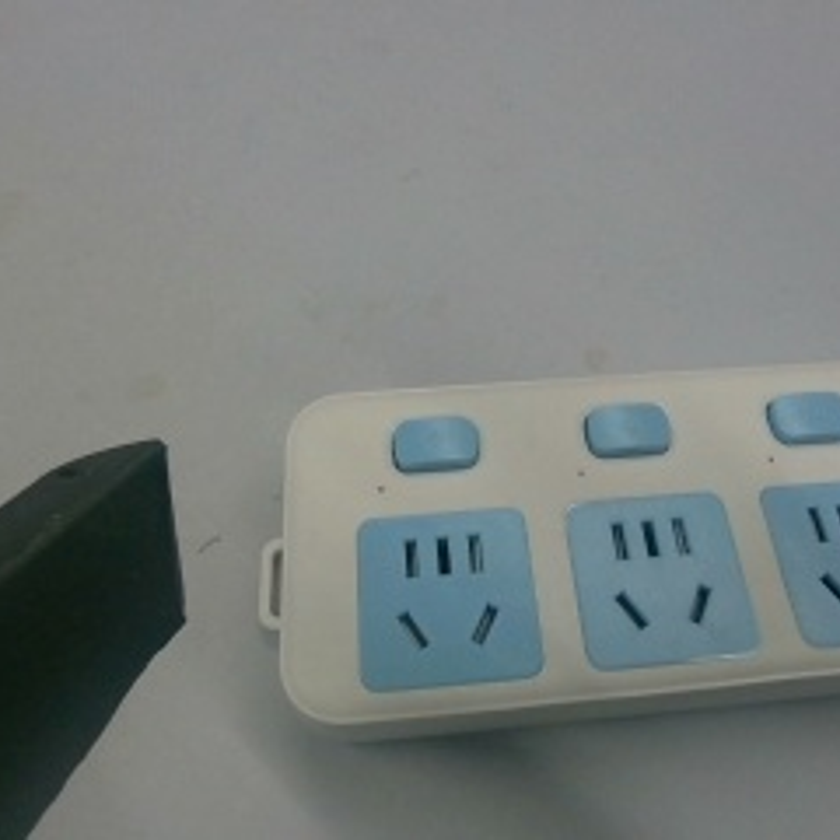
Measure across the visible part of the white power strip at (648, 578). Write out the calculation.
Physical size ≈ 7.1 cm
Edge pixels: (635, 379), (657, 707)
Size in pixels = √((657 − 635)² + (707 − 379)²) = 329 px
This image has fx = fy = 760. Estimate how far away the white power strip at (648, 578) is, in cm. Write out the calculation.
Distance = focal length × physical size / size in pixels = 760 × 7.1 / 329 = 16.4 cm
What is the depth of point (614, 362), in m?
0.212
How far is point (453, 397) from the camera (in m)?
0.171
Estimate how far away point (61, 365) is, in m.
0.207
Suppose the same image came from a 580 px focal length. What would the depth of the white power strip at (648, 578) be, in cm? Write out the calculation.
Distance = focal length × physical size / size in pixels = 580 × 7.1 / 329 = 12.5 cm
